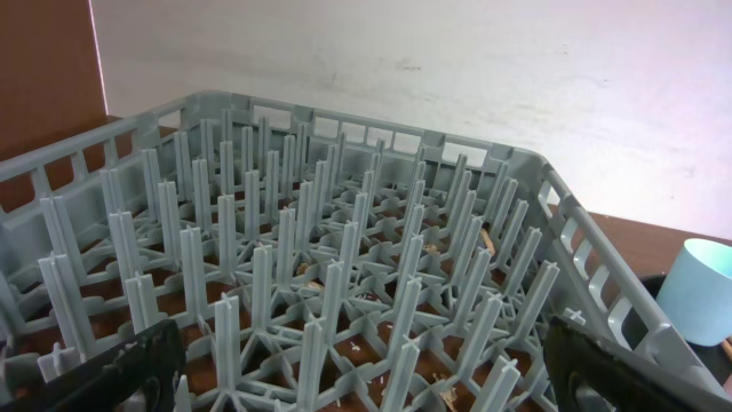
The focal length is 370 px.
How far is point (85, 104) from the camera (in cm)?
61.5
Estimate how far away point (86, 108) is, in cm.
61.8
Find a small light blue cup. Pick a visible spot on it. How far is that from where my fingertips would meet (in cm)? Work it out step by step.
Where the fingertips would meet: pixel (363, 338), depth ~ 9.5 cm
Small light blue cup: pixel (694, 295), depth ~ 34.2 cm
Ahead = object depth - fingertip depth = 34.2 - 9.5 = 24.7 cm
Right of the fingertips ~ 30.6 cm
Down from the fingertips ~ 4.9 cm
Straight-line distance = sqrt(ahead**2 + right**2 + down**2) = sqrt(24.7**2 + 30.6**2 + 4.9**2) = 39.6 cm
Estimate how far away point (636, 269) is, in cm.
47.5
